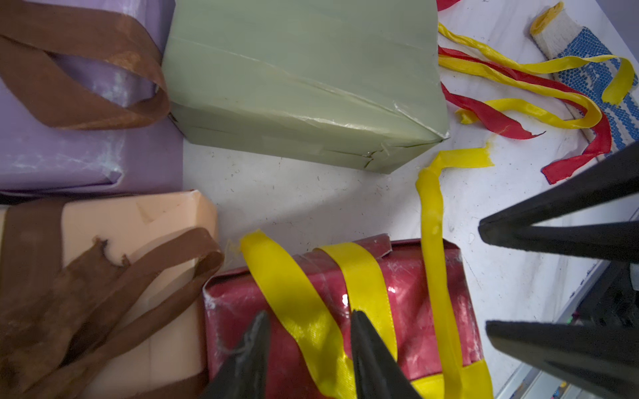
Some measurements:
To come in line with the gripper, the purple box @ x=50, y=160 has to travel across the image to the right.
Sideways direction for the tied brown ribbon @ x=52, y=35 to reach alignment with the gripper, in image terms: right.
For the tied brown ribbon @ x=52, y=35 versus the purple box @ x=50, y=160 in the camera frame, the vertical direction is up.
